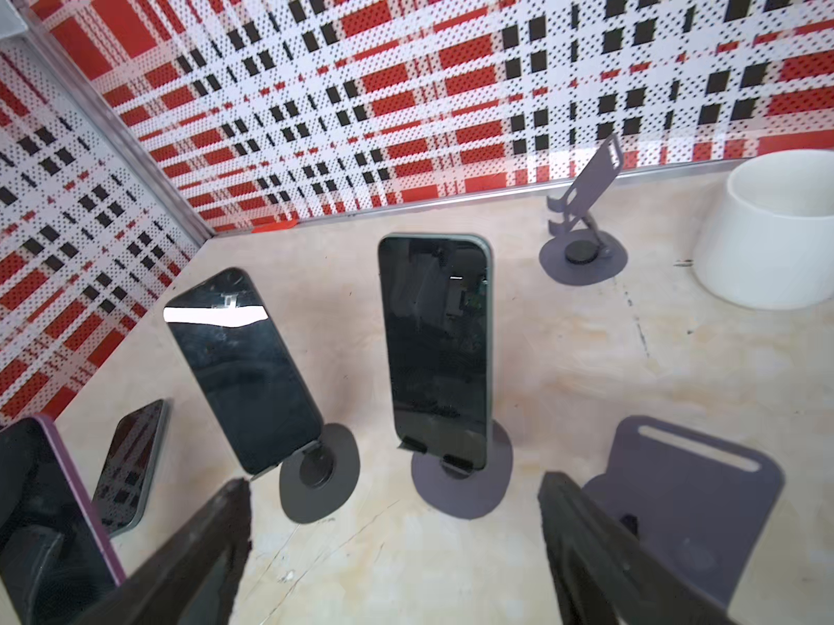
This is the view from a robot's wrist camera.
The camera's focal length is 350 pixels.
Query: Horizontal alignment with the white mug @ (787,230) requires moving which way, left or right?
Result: Right.
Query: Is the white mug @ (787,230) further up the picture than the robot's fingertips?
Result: Yes.
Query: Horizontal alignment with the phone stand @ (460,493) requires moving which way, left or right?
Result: Right.
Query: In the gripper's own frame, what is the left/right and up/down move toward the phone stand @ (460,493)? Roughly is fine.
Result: 5 centimeters to the right, then 16 centimeters down.
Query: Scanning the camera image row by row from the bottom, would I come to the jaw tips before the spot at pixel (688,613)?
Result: No.
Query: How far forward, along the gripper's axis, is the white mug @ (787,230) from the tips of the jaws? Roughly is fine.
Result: 17 centimeters.
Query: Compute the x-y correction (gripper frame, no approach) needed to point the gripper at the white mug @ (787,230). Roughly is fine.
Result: 27 centimeters to the right, then 2 centimeters up.
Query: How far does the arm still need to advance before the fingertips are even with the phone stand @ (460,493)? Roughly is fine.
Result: 12 centimeters.
